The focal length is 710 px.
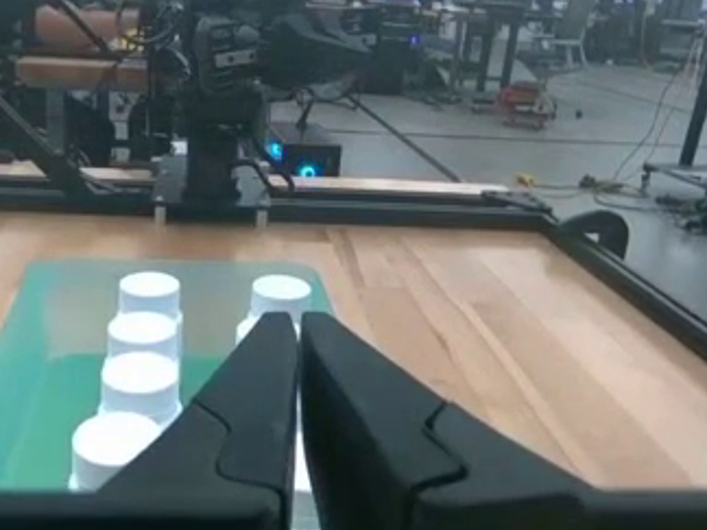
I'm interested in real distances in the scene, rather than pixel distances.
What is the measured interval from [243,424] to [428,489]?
0.062 ft

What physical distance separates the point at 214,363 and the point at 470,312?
0.750ft

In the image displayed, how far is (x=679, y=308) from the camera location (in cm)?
62.1

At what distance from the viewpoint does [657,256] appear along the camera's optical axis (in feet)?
12.000

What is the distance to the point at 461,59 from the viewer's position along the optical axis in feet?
16.580

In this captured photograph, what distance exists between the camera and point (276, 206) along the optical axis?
0.760 metres

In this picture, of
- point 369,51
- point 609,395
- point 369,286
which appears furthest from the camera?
point 369,286

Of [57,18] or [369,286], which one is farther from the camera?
[57,18]

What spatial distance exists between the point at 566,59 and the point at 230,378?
18.055 ft

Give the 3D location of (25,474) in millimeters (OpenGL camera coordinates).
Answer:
(-166, -107, -342)

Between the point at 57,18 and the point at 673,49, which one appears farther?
the point at 673,49

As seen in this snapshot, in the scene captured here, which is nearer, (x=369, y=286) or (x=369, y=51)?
(x=369, y=51)

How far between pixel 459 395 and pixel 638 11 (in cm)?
527.9

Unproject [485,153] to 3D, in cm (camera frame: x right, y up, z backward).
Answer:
(77.8, 68.2, -449.1)

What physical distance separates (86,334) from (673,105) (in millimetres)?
5098

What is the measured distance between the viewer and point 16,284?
54.0 centimetres

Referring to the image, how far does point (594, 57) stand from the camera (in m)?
5.207

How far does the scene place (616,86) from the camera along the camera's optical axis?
202.70 inches

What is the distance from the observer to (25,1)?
1.831 metres

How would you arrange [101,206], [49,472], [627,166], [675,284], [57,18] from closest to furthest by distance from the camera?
[49,472] < [101,206] < [57,18] < [675,284] < [627,166]

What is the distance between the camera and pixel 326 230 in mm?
749

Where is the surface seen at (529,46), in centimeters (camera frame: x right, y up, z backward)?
(119.4, 152.4, -514.6)

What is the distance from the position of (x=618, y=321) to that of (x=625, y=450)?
0.626 ft
